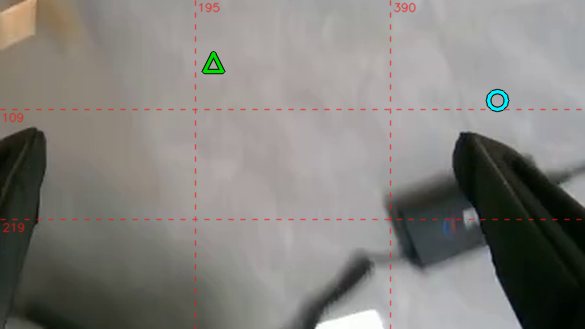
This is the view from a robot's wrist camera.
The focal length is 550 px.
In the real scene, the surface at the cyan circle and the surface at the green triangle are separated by 16.6 inches, point to point.
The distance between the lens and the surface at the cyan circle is 33.2 inches.
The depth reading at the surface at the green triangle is 31.7 inches.
